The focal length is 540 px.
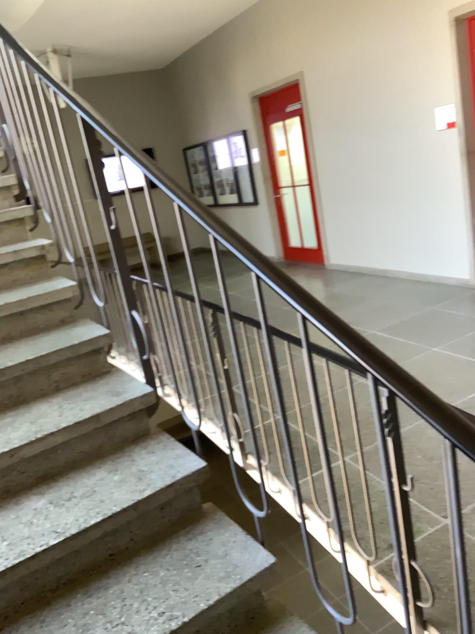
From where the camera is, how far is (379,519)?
1989mm

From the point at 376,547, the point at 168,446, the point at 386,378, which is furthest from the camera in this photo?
the point at 376,547

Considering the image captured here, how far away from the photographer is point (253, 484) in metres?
3.07

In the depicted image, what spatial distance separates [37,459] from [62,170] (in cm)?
104

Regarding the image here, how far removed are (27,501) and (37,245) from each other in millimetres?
1304

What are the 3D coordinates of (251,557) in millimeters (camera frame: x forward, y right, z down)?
(1400, 35, 620)

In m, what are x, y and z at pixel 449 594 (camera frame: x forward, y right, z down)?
(1.72, 0.67, 0.88)

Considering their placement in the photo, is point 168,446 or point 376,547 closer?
point 168,446

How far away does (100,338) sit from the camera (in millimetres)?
2042

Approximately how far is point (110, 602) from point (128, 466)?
0.40 m

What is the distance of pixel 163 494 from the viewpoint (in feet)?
5.05

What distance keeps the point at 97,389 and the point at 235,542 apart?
765 millimetres

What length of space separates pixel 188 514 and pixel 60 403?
1.94 feet

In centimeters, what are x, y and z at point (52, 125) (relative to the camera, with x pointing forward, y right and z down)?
(196, -68, -70)

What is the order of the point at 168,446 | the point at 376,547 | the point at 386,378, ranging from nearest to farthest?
the point at 386,378, the point at 168,446, the point at 376,547

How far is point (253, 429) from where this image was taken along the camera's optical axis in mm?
3199

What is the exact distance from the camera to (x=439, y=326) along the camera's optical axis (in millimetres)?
4330

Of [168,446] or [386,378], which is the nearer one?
[386,378]

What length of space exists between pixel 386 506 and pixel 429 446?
2.90 ft

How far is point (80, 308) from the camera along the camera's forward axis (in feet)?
7.45

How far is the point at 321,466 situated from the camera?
1954mm

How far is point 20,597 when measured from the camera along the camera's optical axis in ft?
4.55

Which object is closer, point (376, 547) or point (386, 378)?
point (386, 378)
